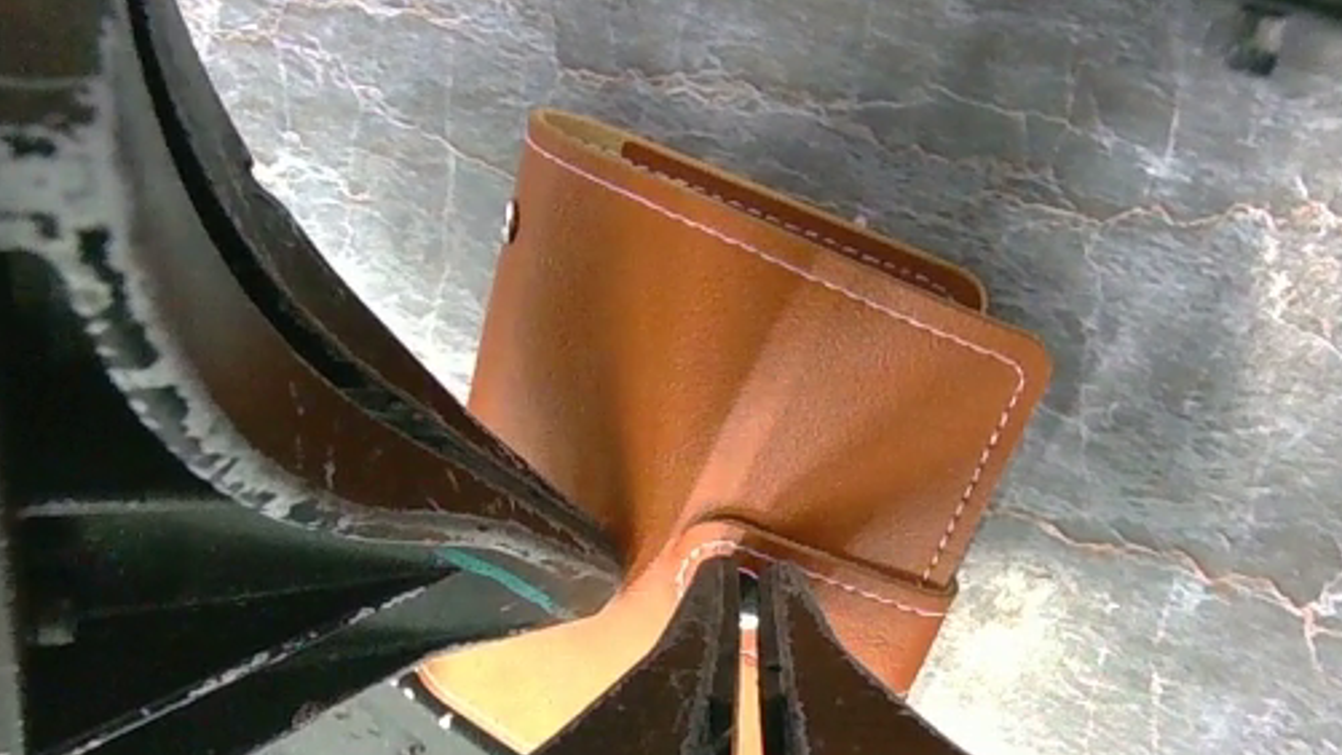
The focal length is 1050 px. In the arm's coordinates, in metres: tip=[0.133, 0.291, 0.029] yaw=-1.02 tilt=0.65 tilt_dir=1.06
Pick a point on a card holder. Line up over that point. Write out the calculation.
Card holder: pixel (740, 392)
Spot straight below the gripper: (797, 525)
Offset right in the picture: about -0.002 m
Offset up in the picture: about 0.027 m
Picture right, in the arm's axes = (cos(yaw), sin(yaw)) = (cos(-1.02), sin(-1.02)) = (0.523, -0.852)
Picture up, in the arm's axes = (-sin(yaw), cos(yaw)) = (0.852, 0.523)
Move = offset right * picture right + offset up * picture up = -0.002 * (0.523, -0.852) + 0.027 * (0.852, 0.523) = (0.022, 0.016) m
Goal = tip + move = (0.133, 0.291) + (0.022, 0.016) = (0.155, 0.307) m
Length of the move = sqrt(0.022^2 + 0.016^2) = 0.027 m
Lined up before the move (within 0.02 m)? 0.027 >= 0.02, so no
